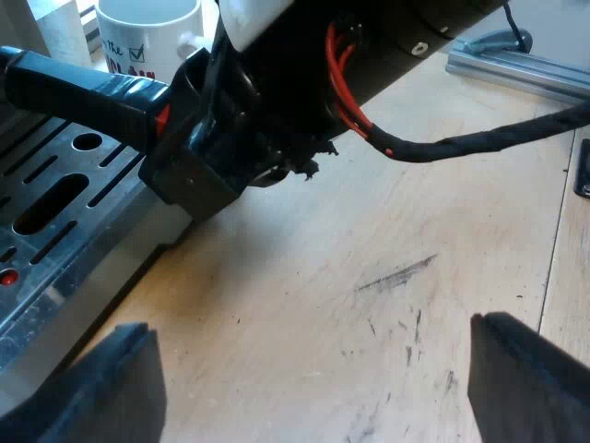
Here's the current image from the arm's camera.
> What distance is the white mug @ (x=147, y=37) from the camera at, in centimeters?
I'd say 41.9 cm.
> What's the range from the camera to the aluminium rail @ (x=516, y=65), in centimeters?
I'd say 54.8 cm.
> Pixel (x=359, y=301) nearer to the lens than pixel (x=387, y=189)? True or false?
true
> As seen in the photo, which lies farther from the camera: pixel (x=456, y=394) or pixel (x=489, y=282)?
pixel (x=489, y=282)
> What's nearer the camera in this picture, pixel (x=93, y=307) or pixel (x=366, y=128)?
Pixel (x=366, y=128) is closest.
> The aluminium rail @ (x=516, y=65) from the white mug @ (x=147, y=37), distance, in centimeters?
Best guess: 34.9 cm.
